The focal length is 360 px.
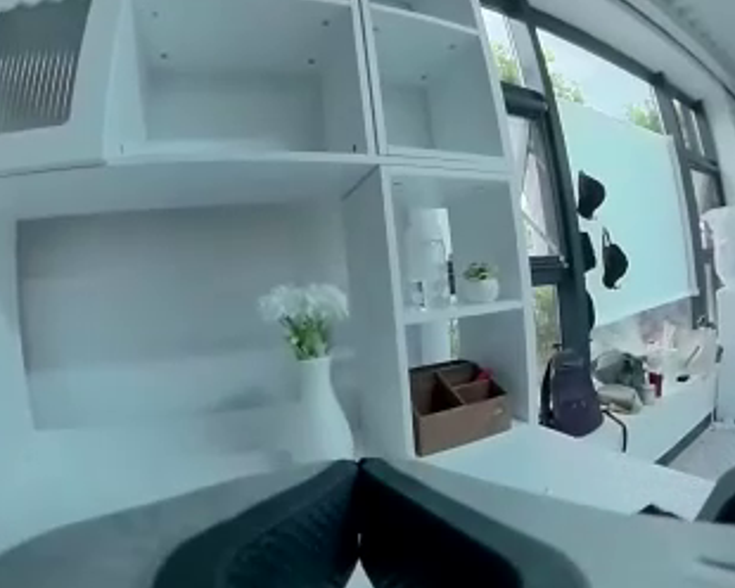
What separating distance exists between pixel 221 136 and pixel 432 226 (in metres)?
0.524

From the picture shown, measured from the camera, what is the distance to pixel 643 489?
39.4 cm

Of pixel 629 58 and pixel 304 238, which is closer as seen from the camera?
pixel 304 238

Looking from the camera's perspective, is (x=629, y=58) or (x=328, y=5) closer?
(x=328, y=5)

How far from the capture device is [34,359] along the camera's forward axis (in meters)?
0.577

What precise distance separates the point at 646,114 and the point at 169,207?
3.031 metres

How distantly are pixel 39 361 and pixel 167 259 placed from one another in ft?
1.169

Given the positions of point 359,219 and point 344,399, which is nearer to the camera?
point 359,219

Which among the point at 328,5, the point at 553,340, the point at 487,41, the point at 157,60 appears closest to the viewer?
the point at 328,5

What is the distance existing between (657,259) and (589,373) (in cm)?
124.1

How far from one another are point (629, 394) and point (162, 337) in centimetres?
190.6

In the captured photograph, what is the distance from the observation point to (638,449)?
1.352 meters

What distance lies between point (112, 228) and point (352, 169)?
51.1cm

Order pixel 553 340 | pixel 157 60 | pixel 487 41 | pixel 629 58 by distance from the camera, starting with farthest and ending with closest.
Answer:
pixel 629 58 > pixel 553 340 > pixel 487 41 > pixel 157 60

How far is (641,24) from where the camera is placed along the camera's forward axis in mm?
1620

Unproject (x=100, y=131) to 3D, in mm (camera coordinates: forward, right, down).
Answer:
(391, -359, -219)

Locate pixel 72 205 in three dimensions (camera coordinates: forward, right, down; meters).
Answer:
(0.536, -0.541, -0.163)

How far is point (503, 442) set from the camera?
602mm

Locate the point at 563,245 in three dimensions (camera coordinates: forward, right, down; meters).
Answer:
(1.551, 0.915, -0.226)

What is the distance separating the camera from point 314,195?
2.305ft

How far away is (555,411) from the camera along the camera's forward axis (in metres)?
1.329

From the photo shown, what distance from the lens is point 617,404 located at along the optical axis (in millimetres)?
1466

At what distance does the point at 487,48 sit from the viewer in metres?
0.650
